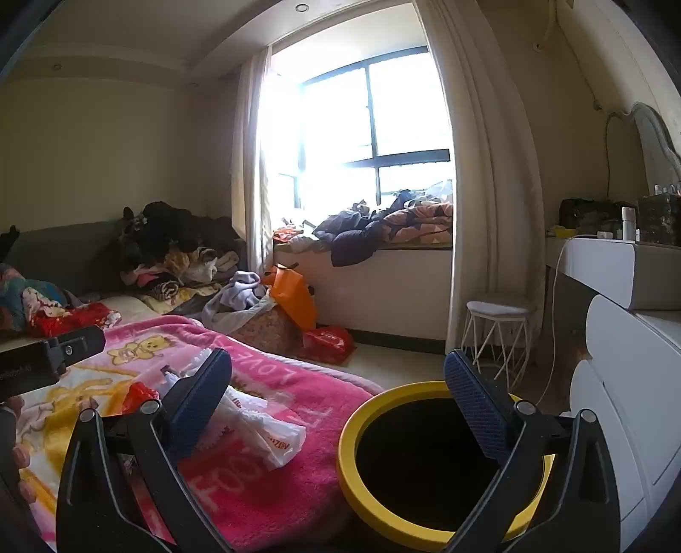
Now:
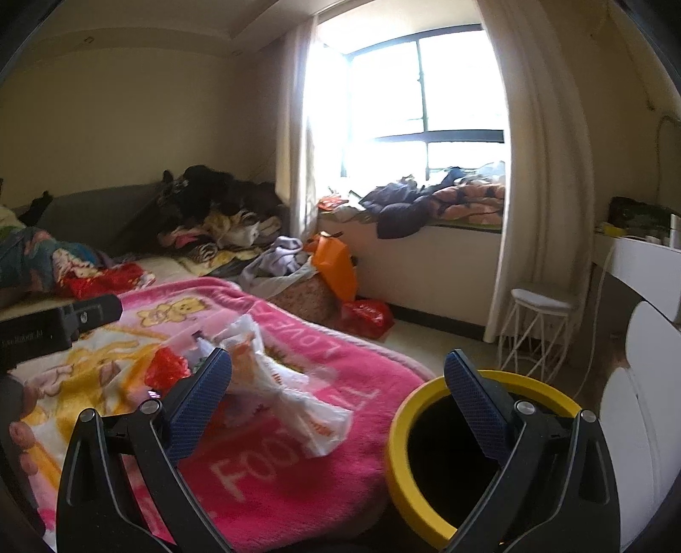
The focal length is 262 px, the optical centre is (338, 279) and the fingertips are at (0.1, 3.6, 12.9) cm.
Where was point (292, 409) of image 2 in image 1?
[252, 428]
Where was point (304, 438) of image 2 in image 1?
[264, 453]
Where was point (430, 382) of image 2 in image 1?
[376, 397]
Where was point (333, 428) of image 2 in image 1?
[288, 442]
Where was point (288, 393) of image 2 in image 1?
[247, 414]
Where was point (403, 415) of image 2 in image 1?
[350, 427]
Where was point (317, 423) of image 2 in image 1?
[275, 438]
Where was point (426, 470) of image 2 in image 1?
[375, 475]
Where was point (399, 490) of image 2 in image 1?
[350, 492]
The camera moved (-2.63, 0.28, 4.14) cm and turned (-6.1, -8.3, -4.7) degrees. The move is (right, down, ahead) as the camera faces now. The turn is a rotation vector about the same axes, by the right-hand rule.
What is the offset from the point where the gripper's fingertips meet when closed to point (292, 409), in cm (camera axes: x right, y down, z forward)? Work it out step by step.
In image 1: (252, 428)
Lens distortion: too large to triangulate
Estimated depth ≈ 24.5 cm
Right of the camera ≈ -4.8 cm
Down from the camera ≈ 13.5 cm
From the fingertips = (right, down, depth) - fingertips = (-4.8, 13.5, 24.5) - (0.1, 3.6, 12.9) = (-4.9, 9.9, 11.6) cm
Would closing now pinch that exact spot? no
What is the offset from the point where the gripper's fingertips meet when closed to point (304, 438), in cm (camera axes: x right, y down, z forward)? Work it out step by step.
In image 1: (264, 453)
Lens distortion: too large to triangulate
Estimated depth ≈ 22.6 cm
Right of the camera ≈ -3.5 cm
Down from the camera ≈ 15.9 cm
From the fingertips = (right, down, depth) - fingertips = (-3.5, 15.9, 22.6) - (0.1, 3.6, 12.9) = (-3.6, 12.3, 9.7) cm
Would closing now pinch that exact spot? no
